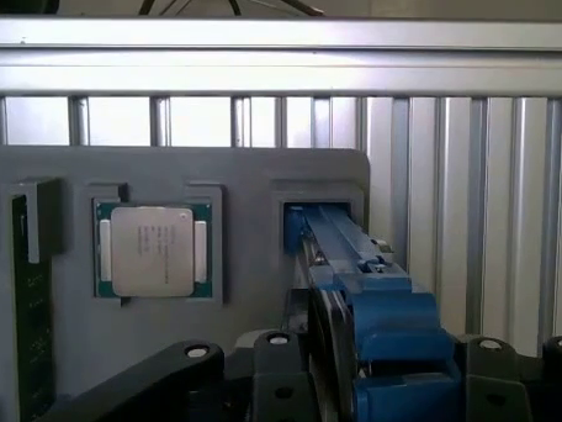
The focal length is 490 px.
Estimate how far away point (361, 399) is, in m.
0.097
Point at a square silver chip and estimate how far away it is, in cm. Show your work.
Position in the image: (153, 263)
Edge pixels: (152, 206), (152, 296)
Size in the image = 296 - 206 = 90 px
True size ≈ 4.2 cm
Distance = focal length × true size / size in the image = 490 × 4.2 / 90 = 22.9 cm
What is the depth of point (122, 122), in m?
0.240
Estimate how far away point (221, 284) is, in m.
0.231
